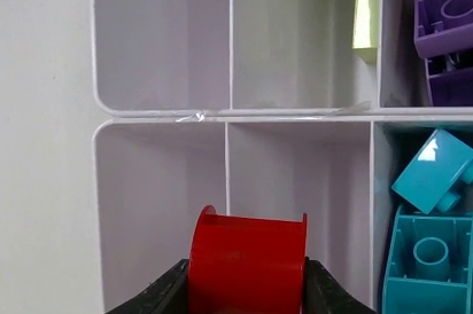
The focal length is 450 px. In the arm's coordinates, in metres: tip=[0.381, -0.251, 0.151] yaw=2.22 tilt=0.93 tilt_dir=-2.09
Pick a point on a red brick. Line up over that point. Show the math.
Red brick: pixel (247, 276)
Going straight down, the gripper lands at: (247, 269)
Offset right in the image ~ 0.010 m
Offset up in the image ~ 0.001 m
Image right, in the arm's axes = (cos(yaw), sin(yaw)) = (cos(2.22), sin(2.22)) = (-0.605, 0.797)
Image up, in the arm's axes = (-sin(yaw), cos(yaw)) = (-0.797, -0.605)
Move = offset right * image right + offset up * image up = 0.010 * (-0.605, 0.797) + 0.001 * (-0.797, -0.605) = (-0.007, 0.007) m
Target = tip + move = (0.381, -0.251) + (-0.007, 0.007) = (0.374, -0.244) m
Distance to move = sqrt((-0.007)**2 + 0.007**2) = 0.010 m
Already lined up (within 0.02 m)? 0.010 < 0.02, so yes
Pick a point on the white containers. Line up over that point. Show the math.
White containers: pixel (161, 36)
Going straight down, the gripper lands at: (247, 269)
Offset right in the image ~ -0.059 m
Offset up in the image ~ 0.095 m
Image right, in the arm's axes = (cos(yaw), sin(yaw)) = (cos(2.22), sin(2.22)) = (-0.605, 0.797)
Image up, in the arm's axes = (-sin(yaw), cos(yaw)) = (-0.797, -0.605)
Move = offset right * image right + offset up * image up = -0.059 * (-0.605, 0.797) + 0.095 * (-0.797, -0.605) = (-0.040, -0.104) m
Target = tip + move = (0.381, -0.251) + (-0.040, -0.104) = (0.341, -0.355) m
Distance to move = sqrt((-0.040)**2 + (-0.104)**2) = 0.111 m
Already lined up (within 0.02 m)? 0.111 >= 0.02, so no
